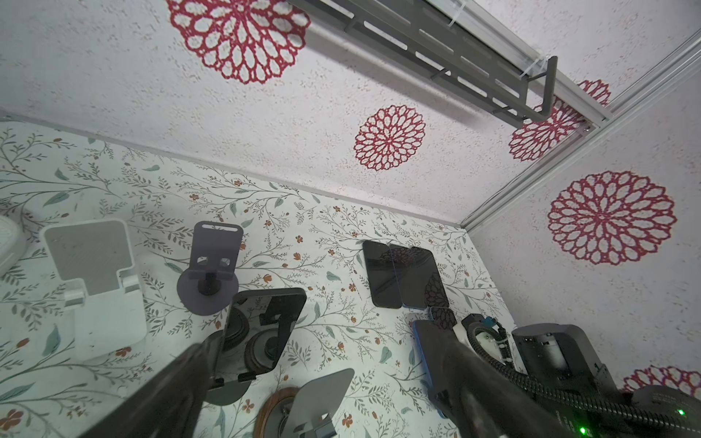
### In terms of distance to the camera, which is greater: the phone at column 378, row 253 or the grey stand at column 303, row 417?
I think the phone.

### Roughly how long would you say the phone at column 378, row 253 is, in centimetres? A rough figure will do.
I'd guess 14 centimeters.

